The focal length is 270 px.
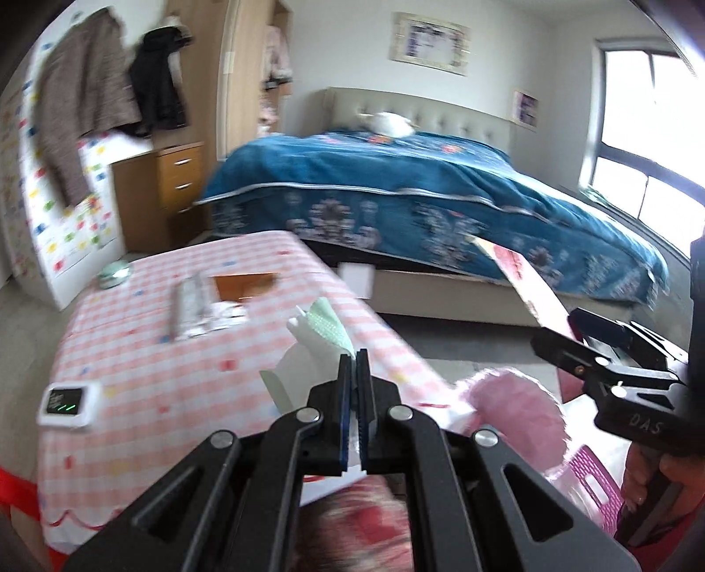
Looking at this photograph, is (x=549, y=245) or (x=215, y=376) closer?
(x=215, y=376)

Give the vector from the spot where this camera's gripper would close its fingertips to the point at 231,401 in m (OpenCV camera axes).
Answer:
(-0.105, 0.058, 0.081)

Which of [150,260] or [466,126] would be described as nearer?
[150,260]

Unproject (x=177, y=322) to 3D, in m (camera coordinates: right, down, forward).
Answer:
(-0.212, 0.031, 0.282)

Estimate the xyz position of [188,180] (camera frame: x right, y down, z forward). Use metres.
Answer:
(-0.921, -0.660, 1.233)

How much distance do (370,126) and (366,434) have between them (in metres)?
2.223

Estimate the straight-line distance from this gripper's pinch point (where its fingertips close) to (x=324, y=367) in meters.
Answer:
0.013

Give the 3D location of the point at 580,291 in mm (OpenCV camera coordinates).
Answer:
(777, -20, 679)

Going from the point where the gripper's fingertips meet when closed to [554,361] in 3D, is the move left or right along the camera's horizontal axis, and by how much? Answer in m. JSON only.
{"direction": "right", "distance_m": 0.103}

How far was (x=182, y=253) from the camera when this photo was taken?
0.432m

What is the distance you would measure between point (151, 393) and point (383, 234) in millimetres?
574

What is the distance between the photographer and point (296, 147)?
0.567m

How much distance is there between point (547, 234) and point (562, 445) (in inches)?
21.12

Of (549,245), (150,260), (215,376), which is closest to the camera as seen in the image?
(215,376)

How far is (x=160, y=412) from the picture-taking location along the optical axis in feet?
0.604

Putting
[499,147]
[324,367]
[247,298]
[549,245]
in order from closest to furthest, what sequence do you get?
[324,367] → [247,298] → [549,245] → [499,147]

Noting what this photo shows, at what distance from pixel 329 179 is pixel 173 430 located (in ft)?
1.748

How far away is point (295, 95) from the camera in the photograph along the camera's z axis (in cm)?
201.8

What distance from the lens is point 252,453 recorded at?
66mm

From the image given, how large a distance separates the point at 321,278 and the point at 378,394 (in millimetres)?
320

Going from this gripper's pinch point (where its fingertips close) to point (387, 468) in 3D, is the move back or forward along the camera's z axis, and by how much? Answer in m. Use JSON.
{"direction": "back", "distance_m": 0.066}

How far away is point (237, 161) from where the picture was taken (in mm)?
526

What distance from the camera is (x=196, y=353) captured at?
251 mm

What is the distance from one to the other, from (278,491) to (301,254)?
1.436 ft

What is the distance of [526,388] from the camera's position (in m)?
0.445

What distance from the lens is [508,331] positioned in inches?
39.04

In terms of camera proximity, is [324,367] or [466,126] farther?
[466,126]
